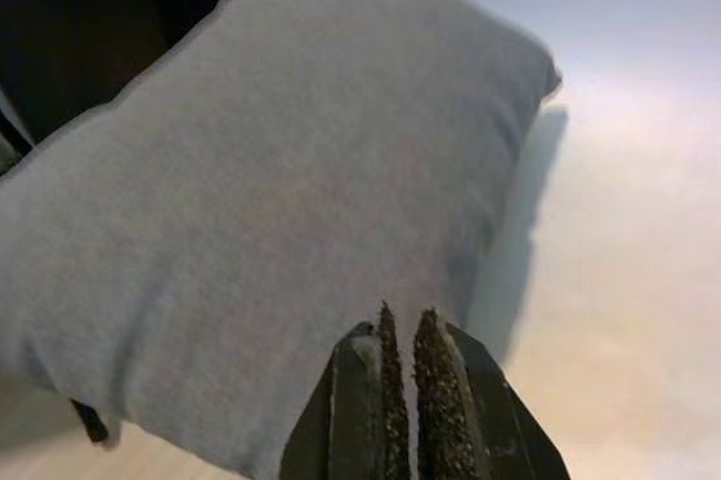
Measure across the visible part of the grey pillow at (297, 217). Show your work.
Actual size ≈ 22.3 cm
Edge pixels: (67, 126), (470, 286)
Apparent size = √((470 − 67)² + (286 − 126)²) = 434 px
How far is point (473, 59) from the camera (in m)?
0.336
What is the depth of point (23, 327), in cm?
22.5
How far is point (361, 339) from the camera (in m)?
0.097
